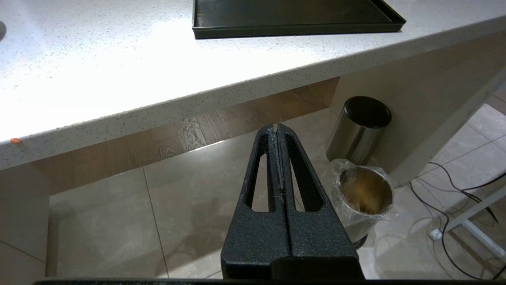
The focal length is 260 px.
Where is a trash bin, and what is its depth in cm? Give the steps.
Location: (364, 120)
Edges: (336, 123), (378, 140)
Apparent size = √((378 − 336)² + (140 − 123)²) = 45 px
Physical size ≈ 19.4 cm
Depth = focal length × physical size / apparent size = 260 × 19.4 / 45 = 112.1 cm
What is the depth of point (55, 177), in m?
1.21
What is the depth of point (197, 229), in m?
1.07
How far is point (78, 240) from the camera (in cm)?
101.7
